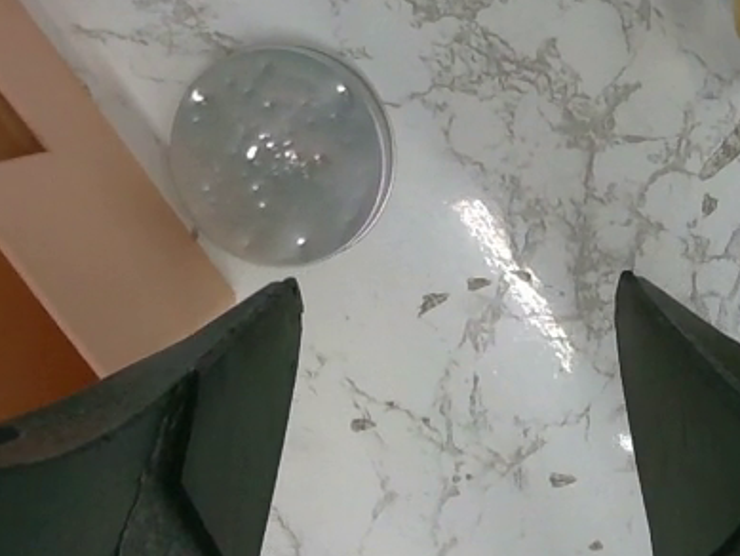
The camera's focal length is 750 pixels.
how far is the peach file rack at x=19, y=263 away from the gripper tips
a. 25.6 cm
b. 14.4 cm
b
